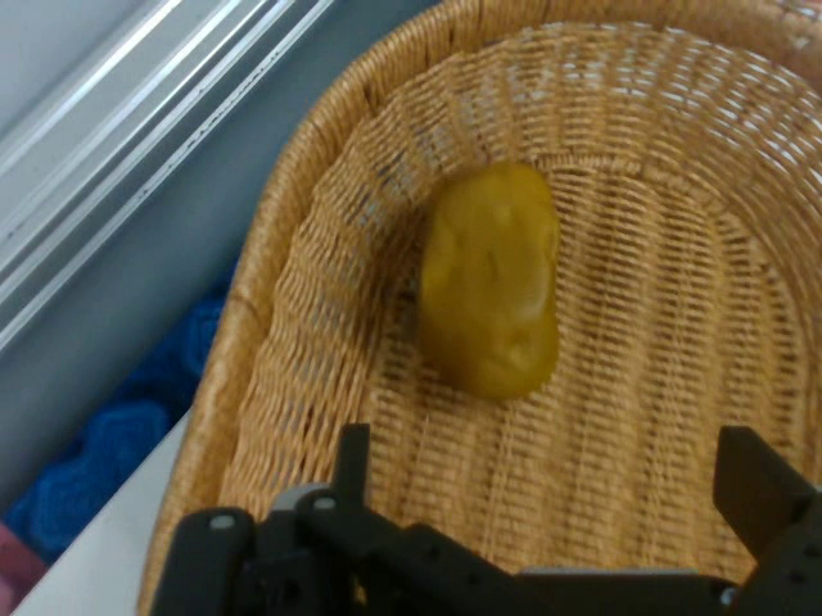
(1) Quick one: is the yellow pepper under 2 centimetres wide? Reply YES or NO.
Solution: NO.
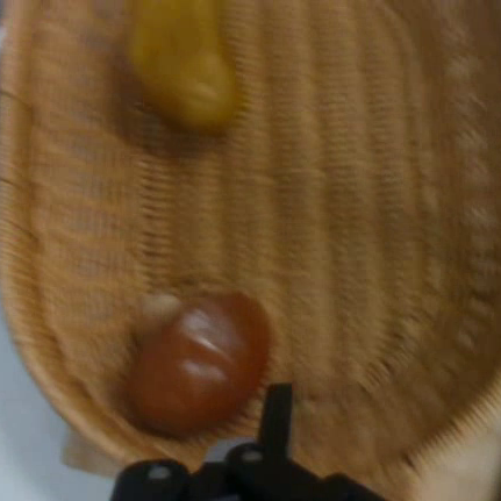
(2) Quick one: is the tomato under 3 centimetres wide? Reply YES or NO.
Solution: NO.
